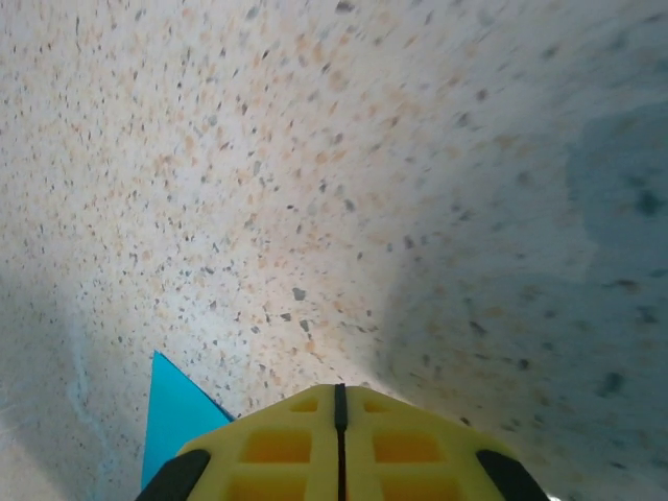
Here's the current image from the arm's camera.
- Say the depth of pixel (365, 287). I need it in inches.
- 4 inches
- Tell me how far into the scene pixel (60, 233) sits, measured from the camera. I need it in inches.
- 8 inches
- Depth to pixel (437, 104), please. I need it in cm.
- 8 centimetres
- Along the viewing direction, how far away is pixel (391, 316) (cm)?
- 10 centimetres
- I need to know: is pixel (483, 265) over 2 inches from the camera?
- Yes
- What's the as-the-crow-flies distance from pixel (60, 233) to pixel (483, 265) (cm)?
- 20 centimetres
